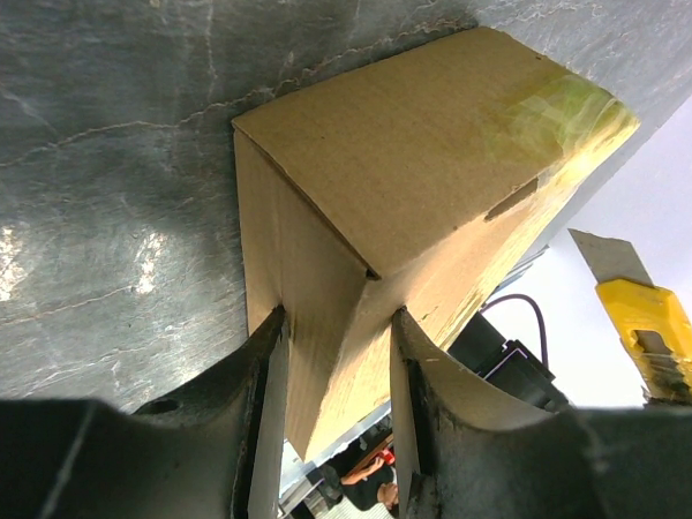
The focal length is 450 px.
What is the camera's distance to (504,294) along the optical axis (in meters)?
0.806

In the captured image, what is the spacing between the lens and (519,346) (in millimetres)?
511

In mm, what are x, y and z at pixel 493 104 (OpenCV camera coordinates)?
(36, -38, 109)

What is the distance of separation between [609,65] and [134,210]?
26.8cm

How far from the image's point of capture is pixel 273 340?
0.112 m

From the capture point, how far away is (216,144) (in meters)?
0.103

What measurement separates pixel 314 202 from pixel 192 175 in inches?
1.44

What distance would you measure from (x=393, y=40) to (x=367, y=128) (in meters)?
0.035

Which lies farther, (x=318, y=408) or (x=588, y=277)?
(x=588, y=277)

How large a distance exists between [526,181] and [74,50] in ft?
0.287

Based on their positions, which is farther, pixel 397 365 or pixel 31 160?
pixel 397 365

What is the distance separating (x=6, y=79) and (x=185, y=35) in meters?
0.029

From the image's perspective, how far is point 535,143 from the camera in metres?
0.103

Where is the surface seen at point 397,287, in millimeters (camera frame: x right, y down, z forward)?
(10, 6, 93)

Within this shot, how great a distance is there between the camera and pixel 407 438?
9.4 cm

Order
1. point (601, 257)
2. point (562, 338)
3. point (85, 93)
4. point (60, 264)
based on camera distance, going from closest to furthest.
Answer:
point (85, 93) < point (60, 264) < point (601, 257) < point (562, 338)

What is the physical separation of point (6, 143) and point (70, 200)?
1.7cm

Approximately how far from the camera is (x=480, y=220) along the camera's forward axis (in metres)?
0.094

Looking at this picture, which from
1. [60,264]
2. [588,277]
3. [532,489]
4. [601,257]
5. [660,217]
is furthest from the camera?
[588,277]

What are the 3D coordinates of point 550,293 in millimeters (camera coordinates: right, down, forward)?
(355, 59, 782)

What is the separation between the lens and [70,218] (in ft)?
0.302

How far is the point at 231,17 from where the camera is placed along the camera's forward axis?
0.271 ft
